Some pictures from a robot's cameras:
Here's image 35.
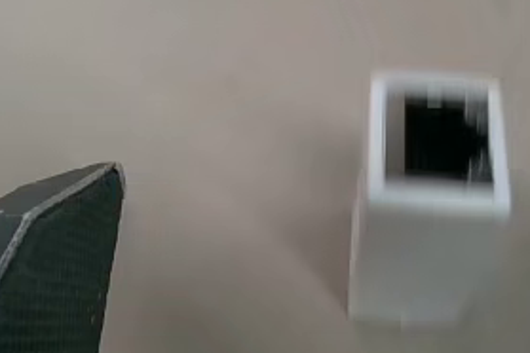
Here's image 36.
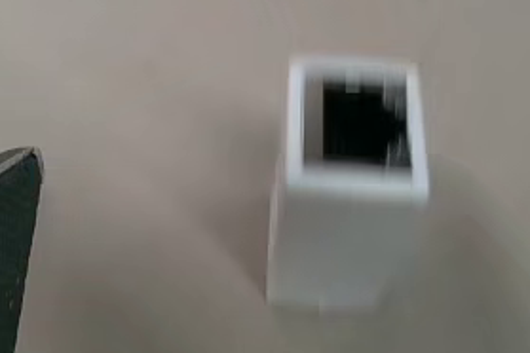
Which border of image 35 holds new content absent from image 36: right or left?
Left
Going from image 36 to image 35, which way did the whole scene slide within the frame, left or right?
Right
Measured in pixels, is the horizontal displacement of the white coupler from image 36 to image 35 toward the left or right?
Right
